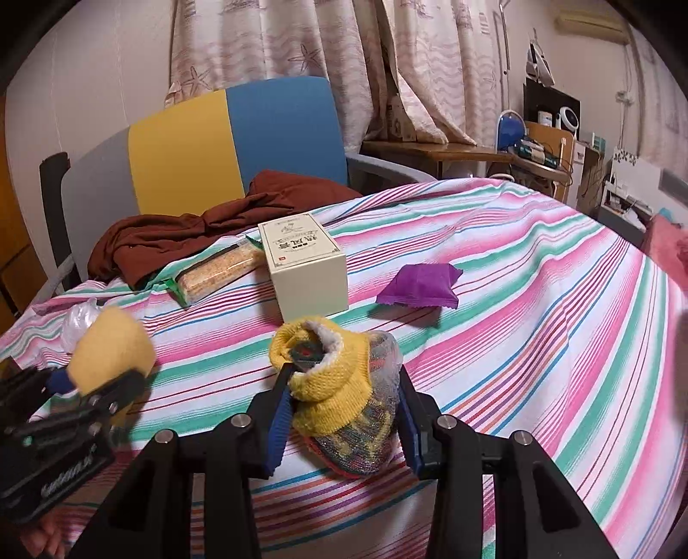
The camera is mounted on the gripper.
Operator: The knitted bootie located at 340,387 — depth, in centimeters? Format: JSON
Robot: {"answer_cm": 9.1}
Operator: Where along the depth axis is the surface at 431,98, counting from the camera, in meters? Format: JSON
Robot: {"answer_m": 0.852}
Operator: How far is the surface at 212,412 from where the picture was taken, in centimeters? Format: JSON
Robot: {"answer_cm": 13.6}
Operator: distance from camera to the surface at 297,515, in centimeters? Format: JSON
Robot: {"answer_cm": 9.0}
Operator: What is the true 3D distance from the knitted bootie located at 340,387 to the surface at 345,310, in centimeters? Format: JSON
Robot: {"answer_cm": 11.4}
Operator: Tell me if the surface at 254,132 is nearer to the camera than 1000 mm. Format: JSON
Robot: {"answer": true}
